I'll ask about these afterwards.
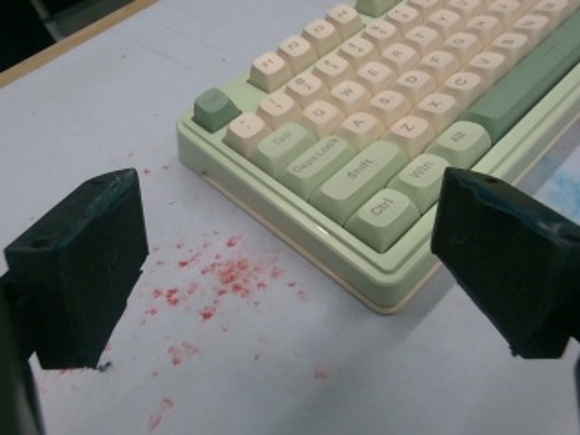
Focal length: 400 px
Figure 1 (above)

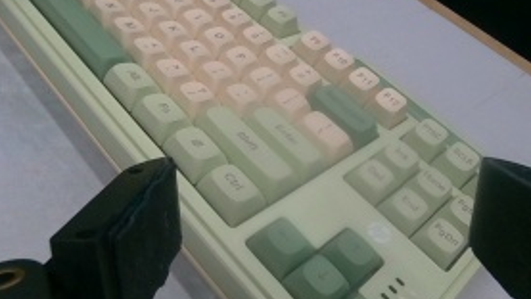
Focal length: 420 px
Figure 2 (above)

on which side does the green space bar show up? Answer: left
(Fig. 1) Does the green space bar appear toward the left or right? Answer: right
